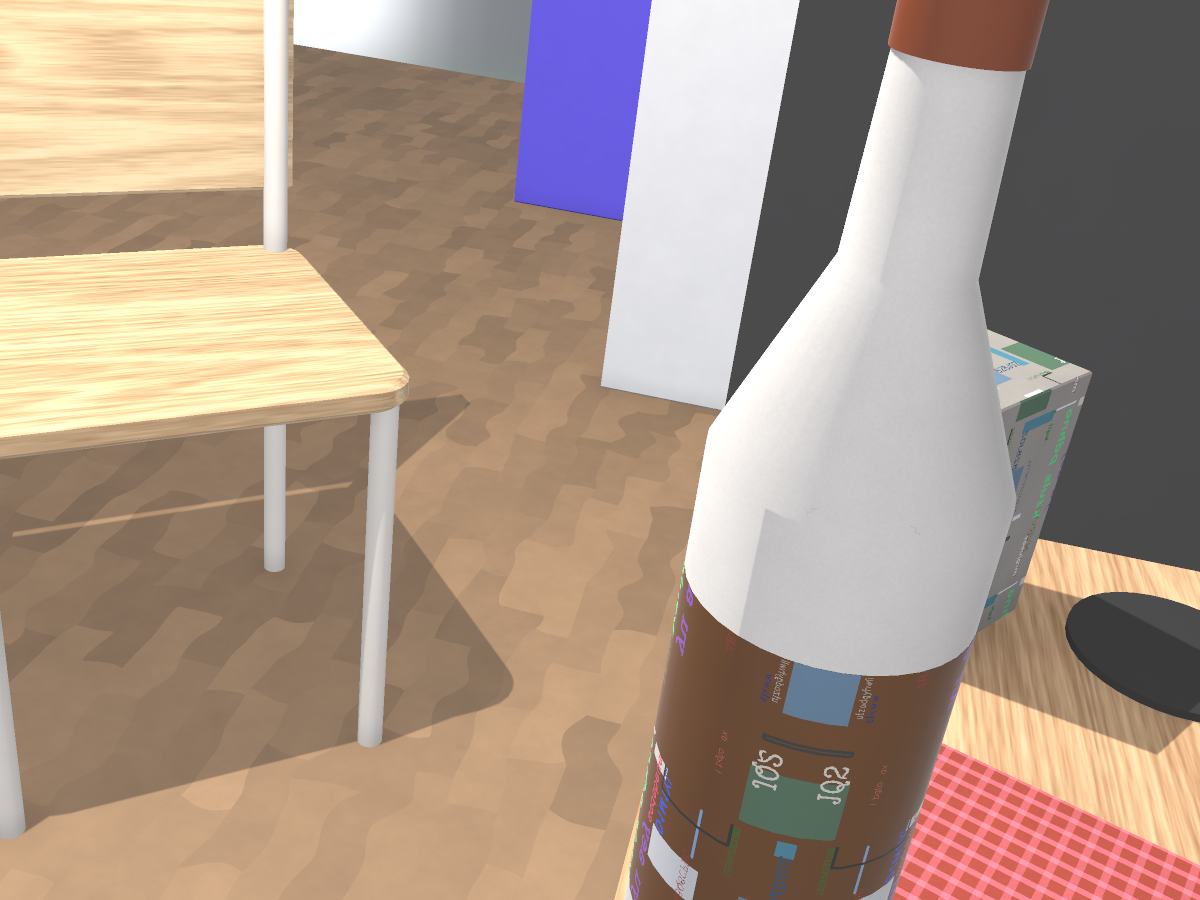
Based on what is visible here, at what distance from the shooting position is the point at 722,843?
0.33 m

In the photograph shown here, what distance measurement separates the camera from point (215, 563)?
5.702 ft

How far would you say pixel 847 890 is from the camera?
33.0cm

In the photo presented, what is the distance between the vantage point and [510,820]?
1.38 m

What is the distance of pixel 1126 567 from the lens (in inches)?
26.03

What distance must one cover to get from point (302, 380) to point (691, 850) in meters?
0.96

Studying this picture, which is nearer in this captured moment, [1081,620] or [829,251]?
[1081,620]

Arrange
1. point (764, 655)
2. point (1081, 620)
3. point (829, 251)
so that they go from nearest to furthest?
point (764, 655), point (1081, 620), point (829, 251)

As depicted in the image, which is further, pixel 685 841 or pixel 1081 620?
pixel 1081 620

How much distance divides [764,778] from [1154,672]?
0.33 meters

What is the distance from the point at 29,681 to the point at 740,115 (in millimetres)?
1385

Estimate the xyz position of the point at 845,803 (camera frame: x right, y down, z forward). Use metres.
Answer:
(0.061, 0.087, 0.314)

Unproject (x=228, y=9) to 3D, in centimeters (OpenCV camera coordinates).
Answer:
(-40.5, -48.1, 138.4)

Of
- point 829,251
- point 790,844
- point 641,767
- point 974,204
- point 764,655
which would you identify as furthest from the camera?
point 641,767

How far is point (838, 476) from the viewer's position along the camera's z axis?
0.28 meters

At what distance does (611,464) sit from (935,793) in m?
1.65

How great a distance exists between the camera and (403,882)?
128.3 centimetres

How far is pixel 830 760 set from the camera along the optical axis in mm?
307

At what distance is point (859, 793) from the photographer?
31.3cm

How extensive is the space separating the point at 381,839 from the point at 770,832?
1093mm

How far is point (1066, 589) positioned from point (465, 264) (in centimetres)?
238.8

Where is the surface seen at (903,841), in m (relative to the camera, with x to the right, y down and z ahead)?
(0.081, 0.104, 0.337)

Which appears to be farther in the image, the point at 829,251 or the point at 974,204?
the point at 829,251
